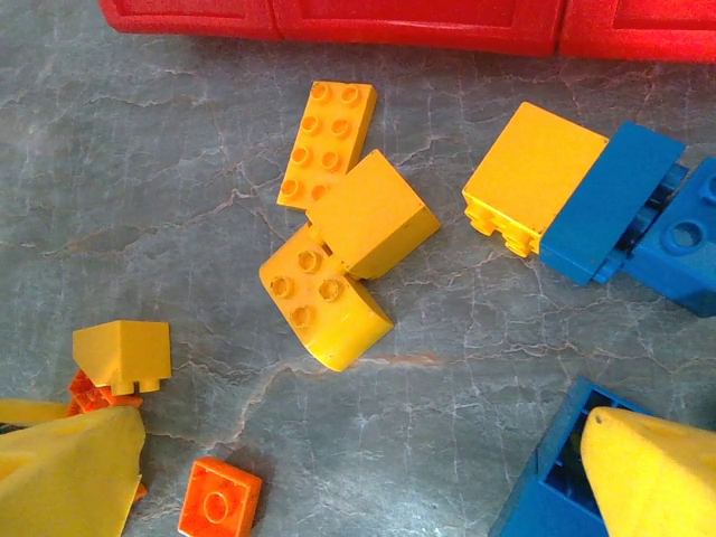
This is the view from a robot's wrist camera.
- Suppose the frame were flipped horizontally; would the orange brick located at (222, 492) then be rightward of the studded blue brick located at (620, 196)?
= yes
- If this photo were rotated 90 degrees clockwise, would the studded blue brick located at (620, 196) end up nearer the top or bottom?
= bottom
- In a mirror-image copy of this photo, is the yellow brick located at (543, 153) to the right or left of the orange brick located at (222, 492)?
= left
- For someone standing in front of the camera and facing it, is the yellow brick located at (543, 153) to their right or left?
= left
